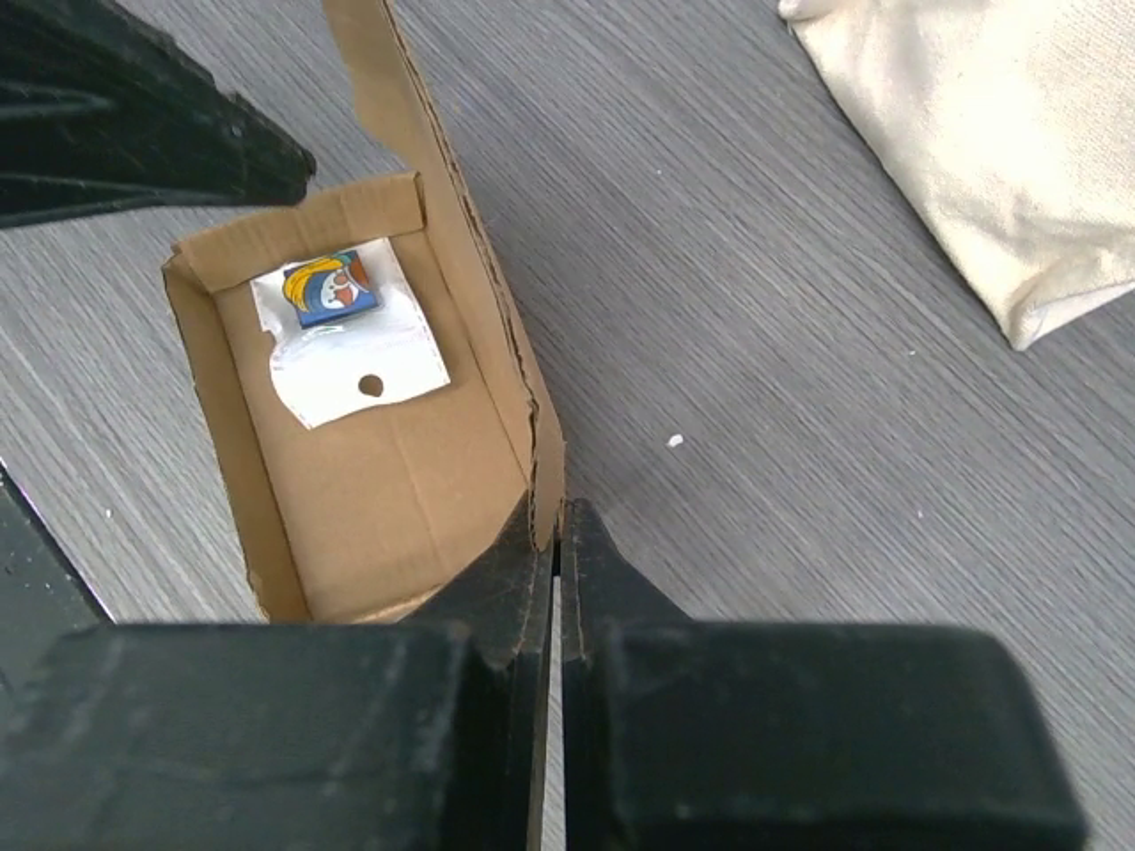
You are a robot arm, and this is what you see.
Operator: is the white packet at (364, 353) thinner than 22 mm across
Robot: No.
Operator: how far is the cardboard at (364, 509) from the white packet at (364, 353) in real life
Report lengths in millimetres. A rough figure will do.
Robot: 49 mm.
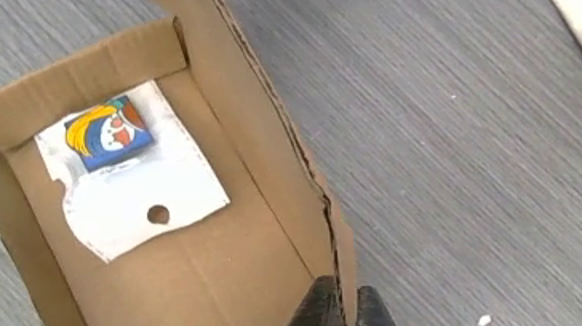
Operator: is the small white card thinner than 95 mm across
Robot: Yes.
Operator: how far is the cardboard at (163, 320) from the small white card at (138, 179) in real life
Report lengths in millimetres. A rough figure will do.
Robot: 50 mm.
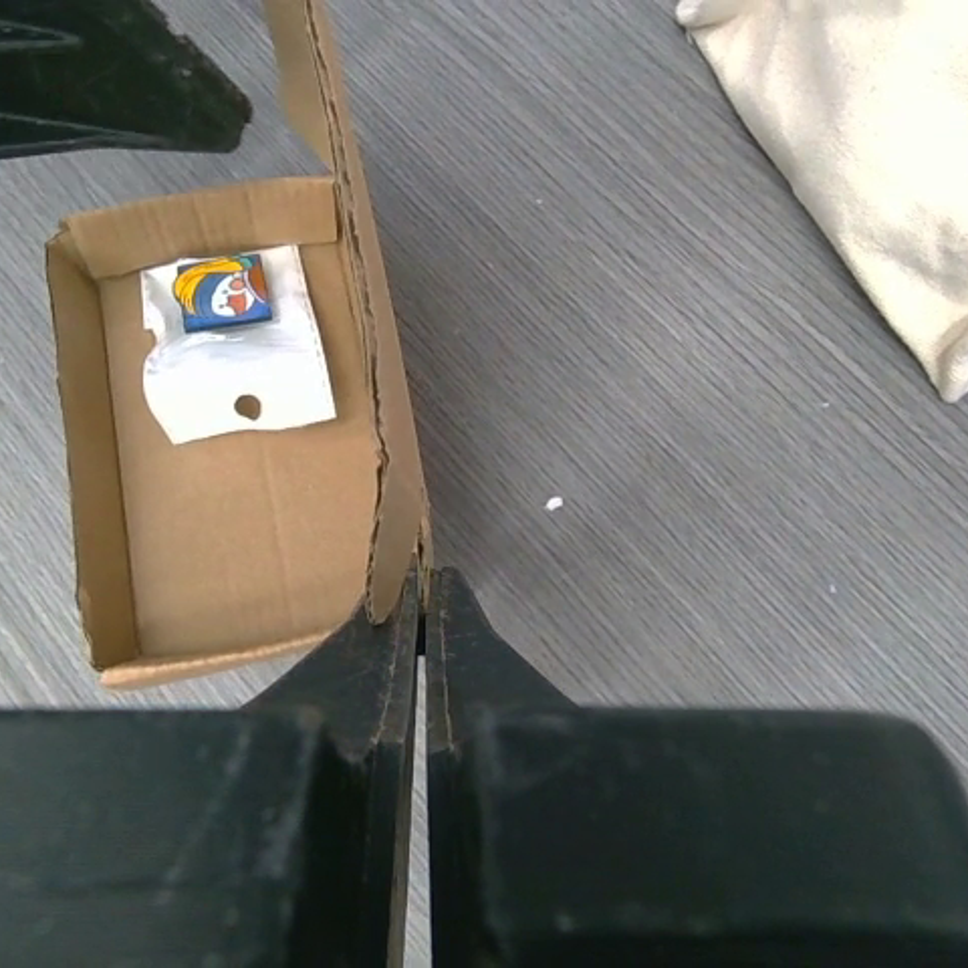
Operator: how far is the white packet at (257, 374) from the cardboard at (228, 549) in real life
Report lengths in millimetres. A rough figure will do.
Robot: 50 mm.
